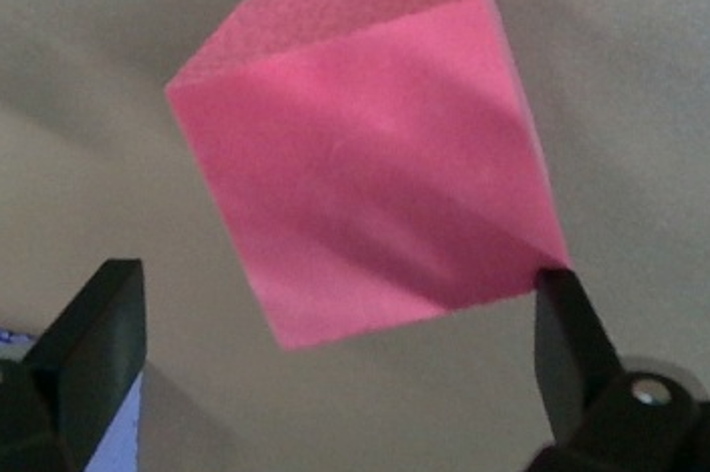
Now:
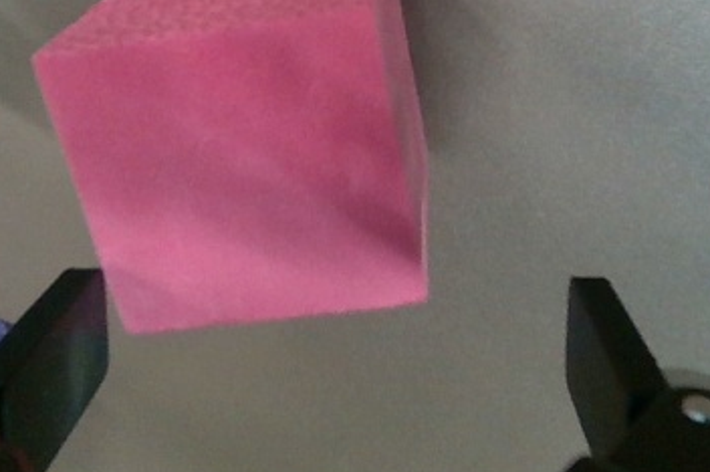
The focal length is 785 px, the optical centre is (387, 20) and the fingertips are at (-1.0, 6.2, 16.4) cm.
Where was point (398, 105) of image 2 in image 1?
[513, 91]
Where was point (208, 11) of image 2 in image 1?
[321, 25]
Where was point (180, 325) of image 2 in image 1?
[330, 337]
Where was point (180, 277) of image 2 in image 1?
[324, 289]
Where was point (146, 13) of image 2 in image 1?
[261, 36]
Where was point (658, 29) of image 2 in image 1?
out of view
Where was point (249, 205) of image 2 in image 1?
[384, 208]
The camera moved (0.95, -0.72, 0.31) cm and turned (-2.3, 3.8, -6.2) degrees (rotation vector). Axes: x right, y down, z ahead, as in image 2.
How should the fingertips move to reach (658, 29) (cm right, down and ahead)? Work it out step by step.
Same point in image 1: out of view, so can't triangulate
Estimated depth ≈ 19.1 cm
Right of the camera = (x - centre x) × depth / focal length = (658 - 387) × 19.1 / 785 = 6.6 cm
Down from the camera = (y - centre y) × depth / focal length = (29 - 20) × 19.1 / 785 = 0.2 cm
From the fingertips = (right, down, depth) - fingertips = (6.6, 0.2, 19.1) - (-1.0, 6.2, 16.4) = (7.6, -6.0, 2.7) cm
Between the fingers? no
